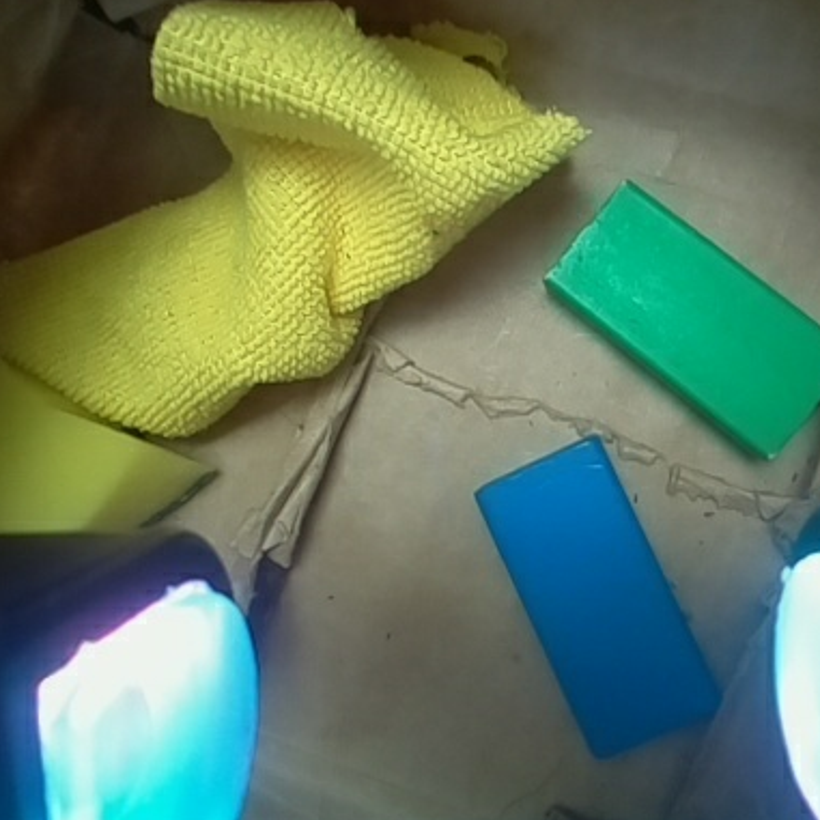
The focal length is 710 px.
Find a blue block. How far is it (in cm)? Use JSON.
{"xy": [595, 592], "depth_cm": 14.6}
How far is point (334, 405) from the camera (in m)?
0.164
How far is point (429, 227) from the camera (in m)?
0.127
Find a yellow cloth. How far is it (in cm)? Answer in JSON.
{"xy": [270, 229], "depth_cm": 13.7}
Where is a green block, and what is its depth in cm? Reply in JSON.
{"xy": [689, 317], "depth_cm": 14.7}
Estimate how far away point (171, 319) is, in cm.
15.0
